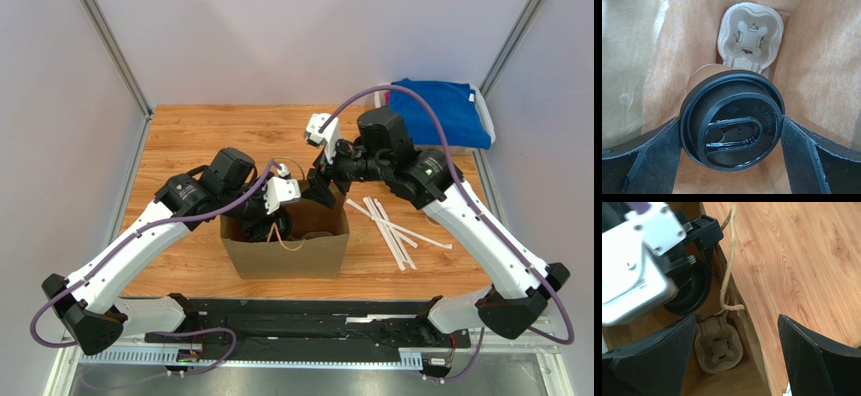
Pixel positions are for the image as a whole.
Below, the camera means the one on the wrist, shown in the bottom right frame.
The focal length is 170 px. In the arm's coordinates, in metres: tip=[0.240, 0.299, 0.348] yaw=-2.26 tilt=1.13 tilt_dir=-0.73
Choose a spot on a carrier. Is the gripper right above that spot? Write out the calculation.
Carrier: at (718, 345)
Where the gripper would land: (728, 334)
Offset right in the picture ≈ -0.023 m
Offset up in the picture ≈ -0.028 m
Picture right, in the arm's axes = (cos(yaw), sin(yaw)) = (cos(-2.26), sin(-2.26)) = (-0.636, -0.772)
Picture up, in the arm's axes = (-sin(yaw), cos(yaw)) = (0.772, -0.636)
Move = offset right × picture right + offset up × picture up = -0.023 × (-0.636, -0.772) + (-0.028) × (0.772, -0.636) = (-0.007, 0.036) m
Goal = tip + move = (0.240, 0.299) + (-0.007, 0.036) = (0.233, 0.335) m
Length of the move = √((-0.007)² + 0.036²) = 0.037 m
Lined up (within 0.02 m)? 0.037 ≥ 0.02, so no
